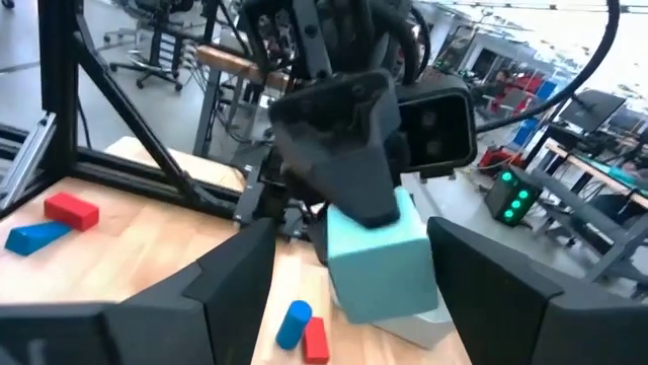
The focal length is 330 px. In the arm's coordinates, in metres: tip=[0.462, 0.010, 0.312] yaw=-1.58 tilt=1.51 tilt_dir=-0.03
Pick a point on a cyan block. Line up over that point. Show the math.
Cyan block: at (381, 267)
Where the gripper would land: (353, 234)
Error right in the picture ≈ 0.006 m
Error up in the picture ≈ -0.016 m
Picture right, in the arm's axes = (cos(yaw), sin(yaw)) = (cos(-1.58), sin(-1.58)) = (-0.009, -1.000)
Picture up, in the arm's axes = (-sin(yaw), cos(yaw)) = (1.000, -0.009)
Move = error right × picture right + error up × picture up = 0.006 × (-0.009, -1.000) + (-0.016) × (1.000, -0.009) = (-0.016, -0.006) m
Target = tip + move = (0.462, 0.010) + (-0.016, -0.006) = (0.446, 0.004) m
Distance to move = √((-0.016)² + (-0.006)²) = 0.017 m
Already lined up (within 0.02 m)? 0.017 < 0.02, so yes
